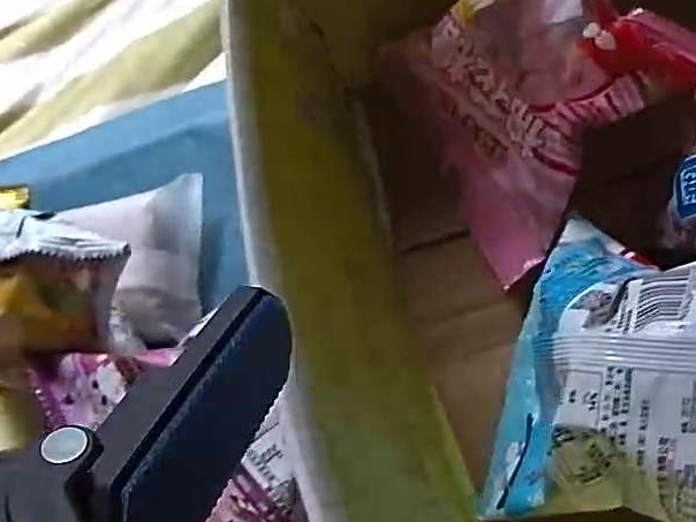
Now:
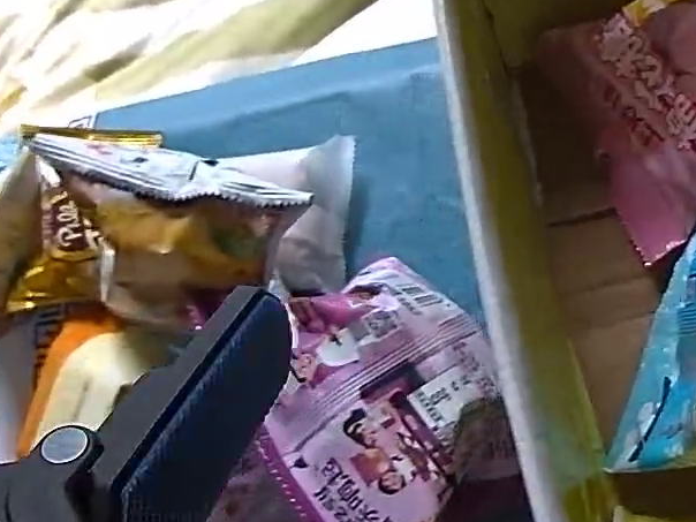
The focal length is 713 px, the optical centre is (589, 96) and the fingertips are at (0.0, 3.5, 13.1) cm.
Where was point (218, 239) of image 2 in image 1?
[45, 296]
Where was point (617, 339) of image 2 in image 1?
[482, 369]
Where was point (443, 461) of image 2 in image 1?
out of view
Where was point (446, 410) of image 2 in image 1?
[278, 469]
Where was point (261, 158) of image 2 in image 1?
[114, 204]
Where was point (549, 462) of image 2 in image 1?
out of view
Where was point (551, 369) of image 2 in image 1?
[406, 408]
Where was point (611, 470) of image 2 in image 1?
[483, 517]
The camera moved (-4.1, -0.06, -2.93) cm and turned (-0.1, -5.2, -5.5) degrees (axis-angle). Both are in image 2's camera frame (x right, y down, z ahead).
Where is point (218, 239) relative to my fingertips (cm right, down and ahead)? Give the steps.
Match in image 1: (45, 296)
Lens distortion: too large to triangulate
Depth: about 23.4 cm
Right of the camera: about -13.7 cm
Down from the camera: about 5.3 cm
Offset = (right, down, depth) - fingertips = (-13.7, 5.3, 23.4) - (0.0, 3.5, 13.1) = (-13.7, 1.8, 10.3) cm
Is that point where the fingertips would close? no
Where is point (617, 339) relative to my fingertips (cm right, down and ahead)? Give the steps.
Match in image 1: (482, 369)
Lens distortion: too large to triangulate
Depth: about 29.6 cm
Right of the camera: about 1.2 cm
Down from the camera: about 10.5 cm
Offset = (right, down, depth) - fingertips = (1.2, 10.5, 29.6) - (0.0, 3.5, 13.1) = (1.2, 7.0, 16.5) cm
Is that point where the fingertips would close? no
